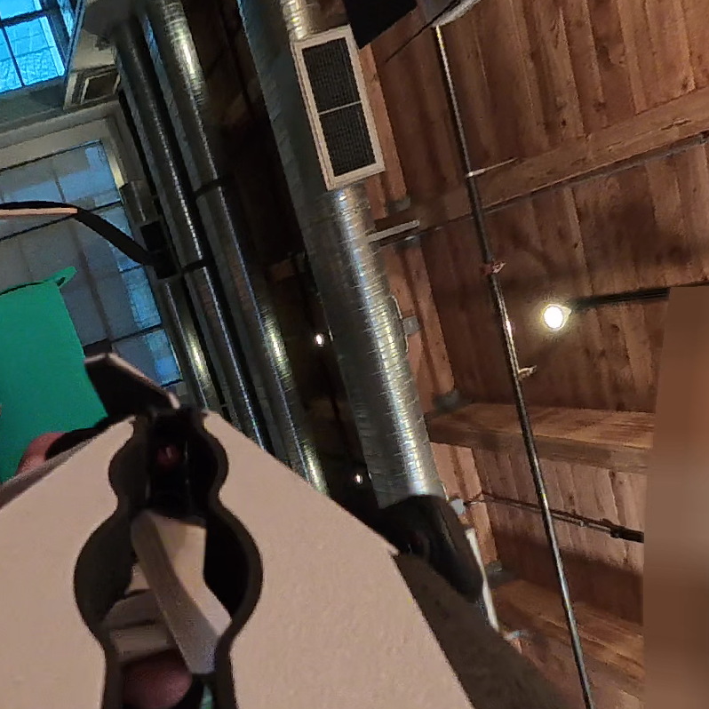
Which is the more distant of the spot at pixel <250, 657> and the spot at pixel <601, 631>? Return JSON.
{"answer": "spot at pixel <601, 631>"}
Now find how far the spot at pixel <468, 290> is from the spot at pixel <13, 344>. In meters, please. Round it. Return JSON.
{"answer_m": 3.5}
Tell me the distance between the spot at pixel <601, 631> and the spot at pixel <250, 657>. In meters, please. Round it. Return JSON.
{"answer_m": 4.6}
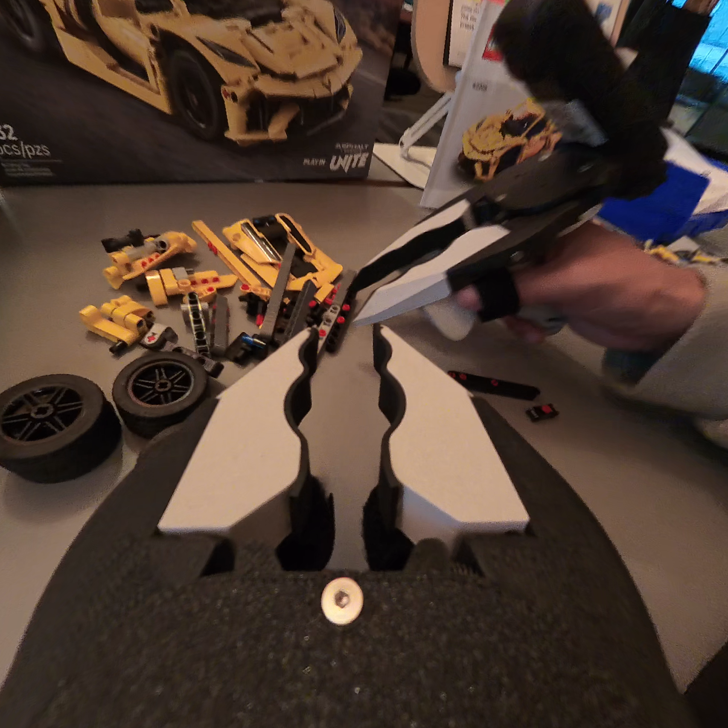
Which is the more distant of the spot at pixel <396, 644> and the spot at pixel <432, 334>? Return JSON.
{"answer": "spot at pixel <432, 334>"}
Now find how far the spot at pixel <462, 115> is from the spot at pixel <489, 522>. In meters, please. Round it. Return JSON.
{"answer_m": 0.5}
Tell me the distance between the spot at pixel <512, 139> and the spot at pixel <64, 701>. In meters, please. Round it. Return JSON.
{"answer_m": 0.6}
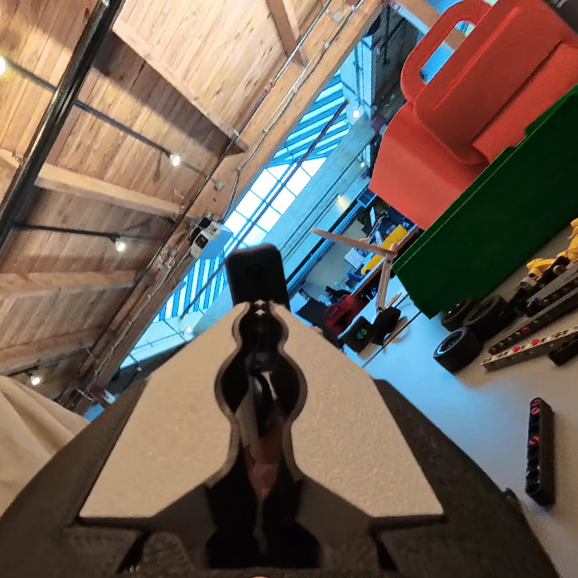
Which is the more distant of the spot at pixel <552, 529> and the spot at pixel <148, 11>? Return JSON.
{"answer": "spot at pixel <148, 11>"}
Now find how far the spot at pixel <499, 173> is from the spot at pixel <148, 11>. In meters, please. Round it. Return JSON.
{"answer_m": 3.7}
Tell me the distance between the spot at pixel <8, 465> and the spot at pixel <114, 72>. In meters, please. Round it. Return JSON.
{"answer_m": 3.8}
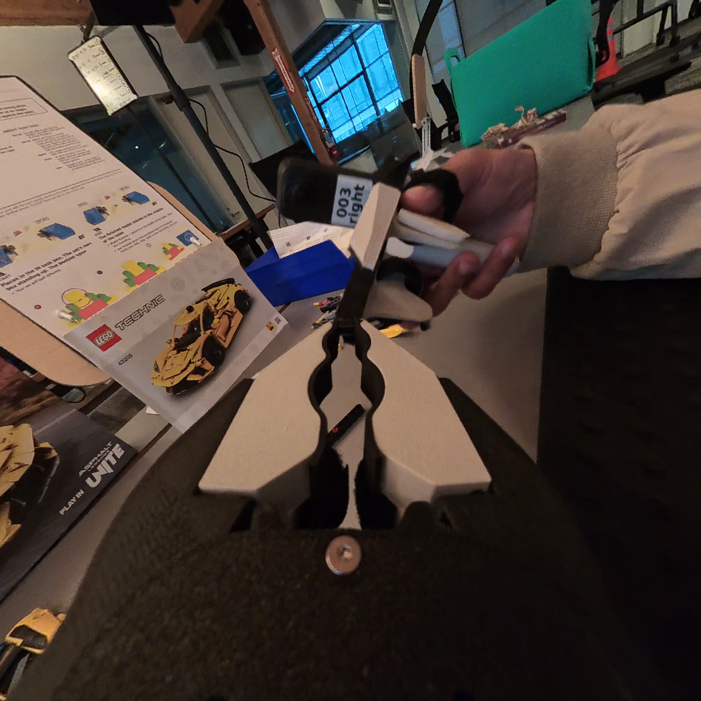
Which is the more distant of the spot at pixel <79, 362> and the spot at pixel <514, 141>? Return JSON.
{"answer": "spot at pixel <514, 141>"}
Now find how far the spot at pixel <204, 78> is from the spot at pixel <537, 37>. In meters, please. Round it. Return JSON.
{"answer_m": 5.0}
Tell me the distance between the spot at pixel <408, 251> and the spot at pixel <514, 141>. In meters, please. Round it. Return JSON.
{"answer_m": 1.0}
